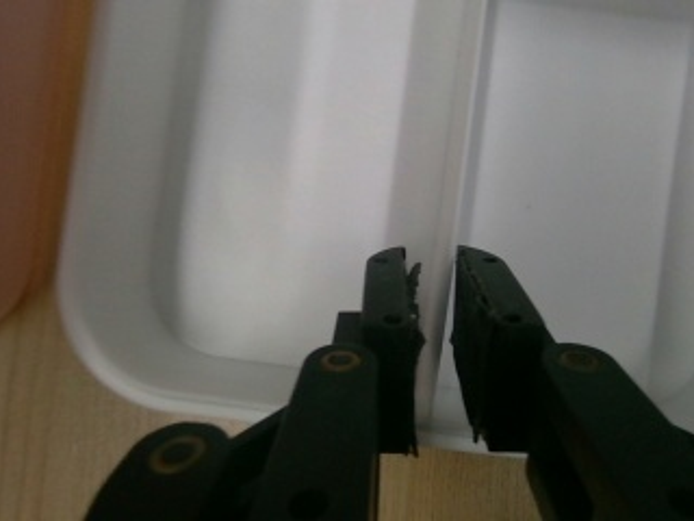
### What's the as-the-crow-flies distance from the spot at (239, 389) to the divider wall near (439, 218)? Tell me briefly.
I'd say 0.063 meters.

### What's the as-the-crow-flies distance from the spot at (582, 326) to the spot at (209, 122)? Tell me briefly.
I'd say 0.113 meters.

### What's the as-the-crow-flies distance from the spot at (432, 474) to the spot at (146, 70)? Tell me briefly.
I'd say 0.126 meters.

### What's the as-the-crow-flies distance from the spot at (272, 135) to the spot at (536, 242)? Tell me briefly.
I'd say 0.076 meters.

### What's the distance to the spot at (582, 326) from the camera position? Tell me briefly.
Close to 0.121 meters.

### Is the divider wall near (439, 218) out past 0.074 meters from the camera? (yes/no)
yes

